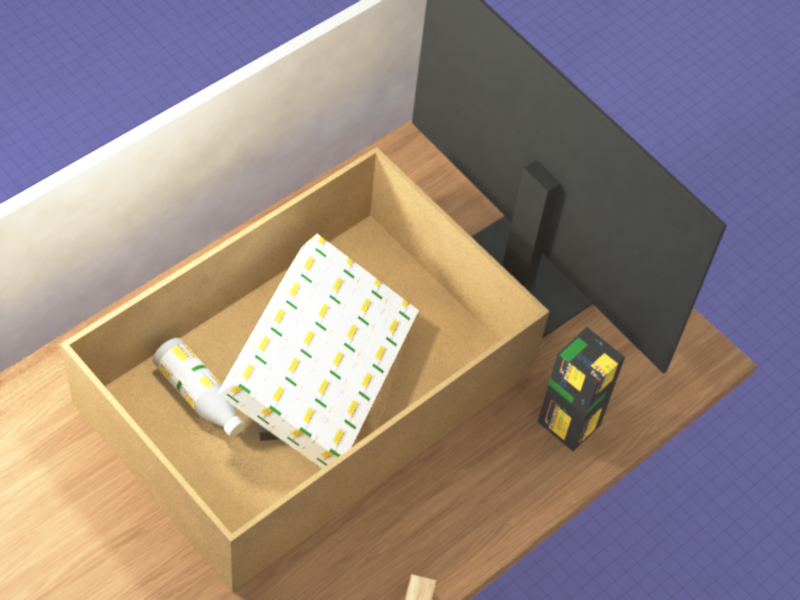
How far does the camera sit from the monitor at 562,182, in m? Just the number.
2.4
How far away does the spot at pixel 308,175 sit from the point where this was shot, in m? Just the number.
2.9
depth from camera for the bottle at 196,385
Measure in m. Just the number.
2.4
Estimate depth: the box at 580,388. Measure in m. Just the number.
2.3
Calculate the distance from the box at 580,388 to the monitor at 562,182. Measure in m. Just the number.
0.3
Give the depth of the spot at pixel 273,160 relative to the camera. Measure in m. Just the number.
2.7
